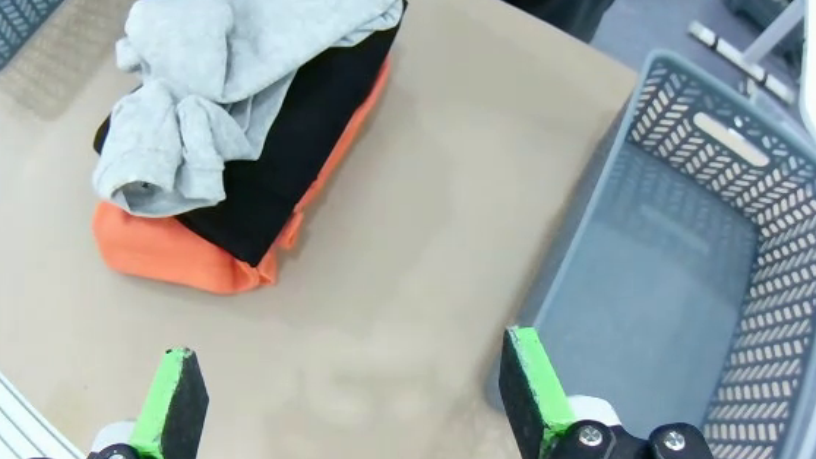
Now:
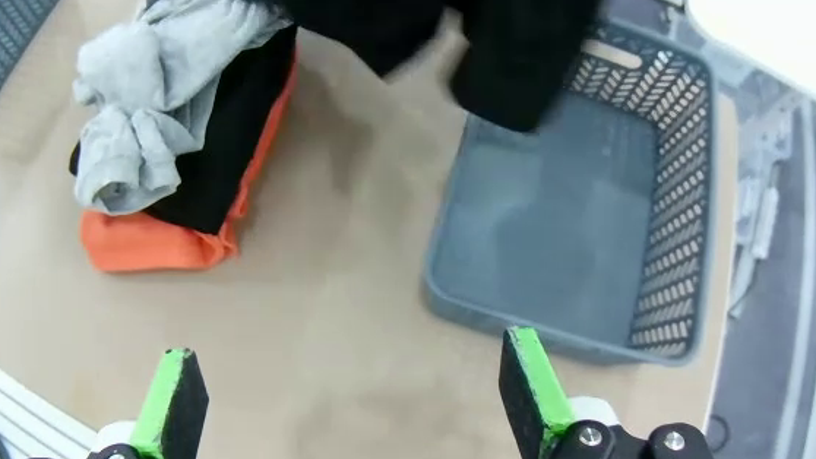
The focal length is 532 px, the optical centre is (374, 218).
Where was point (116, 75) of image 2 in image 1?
[169, 45]
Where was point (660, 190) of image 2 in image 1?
[752, 306]
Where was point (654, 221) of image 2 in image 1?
[739, 339]
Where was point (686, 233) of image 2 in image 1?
[779, 369]
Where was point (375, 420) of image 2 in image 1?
out of view
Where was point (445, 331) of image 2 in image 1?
[495, 424]
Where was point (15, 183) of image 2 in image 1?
[33, 139]
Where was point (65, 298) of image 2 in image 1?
[63, 288]
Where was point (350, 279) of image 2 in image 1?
[400, 344]
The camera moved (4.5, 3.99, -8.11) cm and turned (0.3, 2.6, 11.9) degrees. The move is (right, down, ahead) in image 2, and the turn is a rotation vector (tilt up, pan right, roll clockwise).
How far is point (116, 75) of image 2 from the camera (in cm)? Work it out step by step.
In image 1: (169, 45)
Lens distortion: too large to triangulate
Estimated depth ~ 43.2 cm
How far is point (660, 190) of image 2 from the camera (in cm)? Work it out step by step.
In image 1: (752, 306)
Lens distortion: too large to triangulate
Estimated depth ~ 49.7 cm
